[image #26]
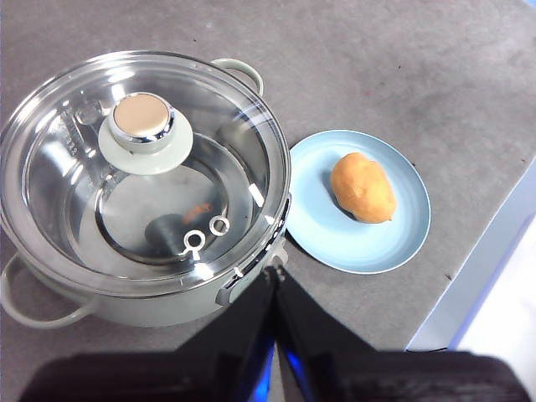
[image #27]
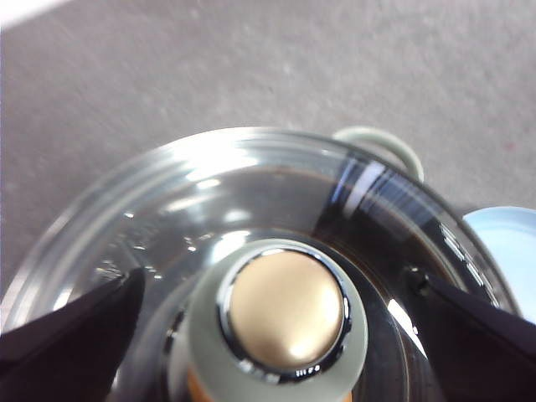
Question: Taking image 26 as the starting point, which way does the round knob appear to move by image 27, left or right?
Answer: Right

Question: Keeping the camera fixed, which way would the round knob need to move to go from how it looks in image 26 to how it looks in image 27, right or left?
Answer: Right

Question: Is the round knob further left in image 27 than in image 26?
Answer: No

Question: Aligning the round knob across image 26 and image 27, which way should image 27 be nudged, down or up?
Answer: Up

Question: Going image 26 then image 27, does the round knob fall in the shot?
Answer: Yes

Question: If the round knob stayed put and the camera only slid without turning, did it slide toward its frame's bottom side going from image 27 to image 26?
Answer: Yes

